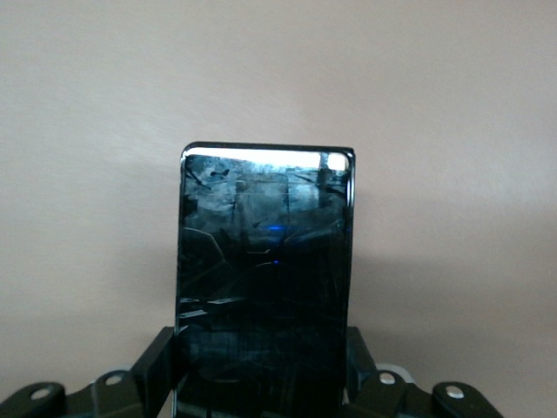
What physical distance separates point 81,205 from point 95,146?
0.033 metres

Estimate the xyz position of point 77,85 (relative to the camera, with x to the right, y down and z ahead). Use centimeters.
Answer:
(-11.3, -7.0, 18.5)

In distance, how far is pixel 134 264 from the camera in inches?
7.43

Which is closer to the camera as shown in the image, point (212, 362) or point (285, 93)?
point (212, 362)

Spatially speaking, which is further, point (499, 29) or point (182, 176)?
point (499, 29)

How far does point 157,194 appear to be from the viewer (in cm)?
18.9

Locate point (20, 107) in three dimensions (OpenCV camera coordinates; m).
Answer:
(-0.142, -0.057, 0.182)

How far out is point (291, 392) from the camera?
0.440ft

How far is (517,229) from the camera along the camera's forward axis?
209 millimetres

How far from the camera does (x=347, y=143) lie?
0.198 m

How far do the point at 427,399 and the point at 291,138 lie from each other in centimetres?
14.1

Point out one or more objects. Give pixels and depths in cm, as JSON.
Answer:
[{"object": "black phone", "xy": [265, 279], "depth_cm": 13.6}]

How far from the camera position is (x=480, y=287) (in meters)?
0.207

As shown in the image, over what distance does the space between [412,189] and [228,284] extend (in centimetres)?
12.7

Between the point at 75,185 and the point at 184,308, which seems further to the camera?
the point at 75,185

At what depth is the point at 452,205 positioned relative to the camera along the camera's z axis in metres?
0.204

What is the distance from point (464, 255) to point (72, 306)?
231 mm

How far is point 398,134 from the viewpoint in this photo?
0.200 m
